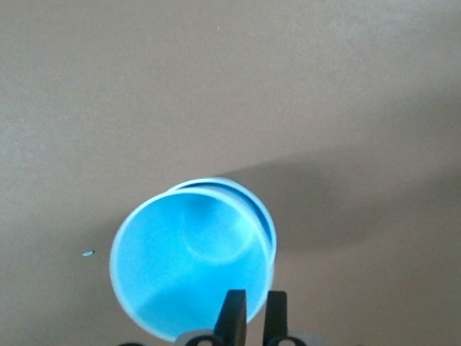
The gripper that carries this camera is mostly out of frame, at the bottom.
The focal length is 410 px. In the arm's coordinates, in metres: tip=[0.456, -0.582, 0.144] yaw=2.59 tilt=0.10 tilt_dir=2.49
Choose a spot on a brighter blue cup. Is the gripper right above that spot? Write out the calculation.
Brighter blue cup: pixel (199, 241)
Where the gripper would land: (249, 243)
Gap right in the picture: about -0.036 m
Gap up in the picture: about 0.001 m
Picture right, in the arm's axes = (cos(yaw), sin(yaw)) = (cos(2.59), sin(2.59)) = (-0.852, 0.524)
Picture up, in the arm's axes = (-sin(yaw), cos(yaw)) = (-0.524, -0.852)
Move = gap right * picture right + gap up * picture up = -0.036 * (-0.852, 0.524) + 0.001 * (-0.524, -0.852) = (0.030, -0.020) m
Goal = tip + move = (0.456, -0.582) + (0.030, -0.020) = (0.486, -0.602) m
Length of the move = sqrt(0.030^2 + (-0.020)^2) = 0.036 m
Lined up (within 0.02 m)? 0.036 >= 0.02, so no
